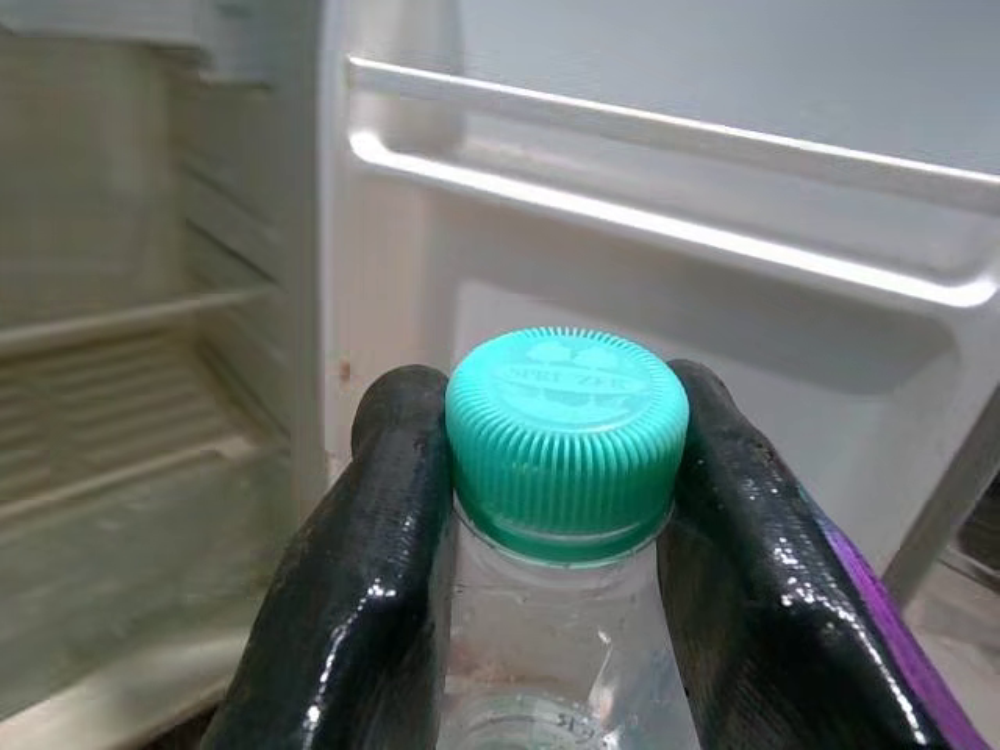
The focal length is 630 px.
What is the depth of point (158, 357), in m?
0.759
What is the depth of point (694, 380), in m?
0.086
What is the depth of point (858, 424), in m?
0.329
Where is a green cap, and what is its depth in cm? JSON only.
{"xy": [567, 417], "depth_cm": 7.2}
